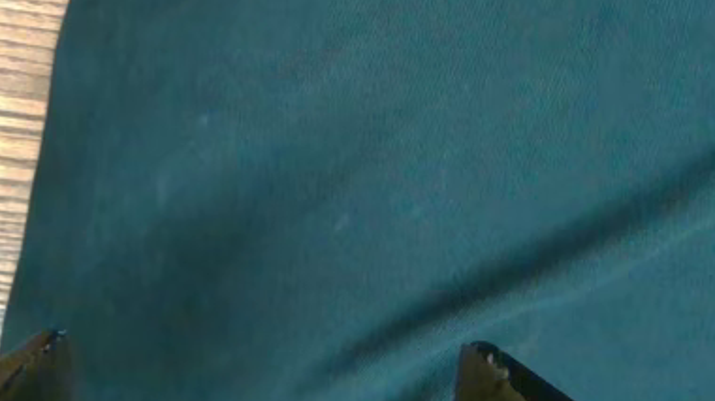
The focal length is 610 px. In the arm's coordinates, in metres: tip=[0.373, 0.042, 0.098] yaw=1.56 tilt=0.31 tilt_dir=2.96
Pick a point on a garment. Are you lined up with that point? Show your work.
Garment: at (461, 98)
Going straight down, the gripper lands at: (249, 205)
Error right in the picture ≈ 0.069 m
Error up in the picture ≈ 0.035 m
Picture right, in the arm's axes = (cos(yaw), sin(yaw)) = (cos(1.56), sin(1.56)) = (0.011, 1.000)
Picture up, in the arm's axes = (-sin(yaw), cos(yaw)) = (-1.000, 0.011)
Move = error right × picture right + error up × picture up = 0.069 × (0.011, 1.000) + 0.035 × (-1.000, 0.011) = (-0.034, 0.069) m
Goal = tip + move = (0.373, 0.042) + (-0.034, 0.069) = (0.339, 0.111) m
Length of the move = √((-0.034)² + 0.069²) = 0.077 m
Lined up (within 0.02 m)? 0.077 ≥ 0.02, so no
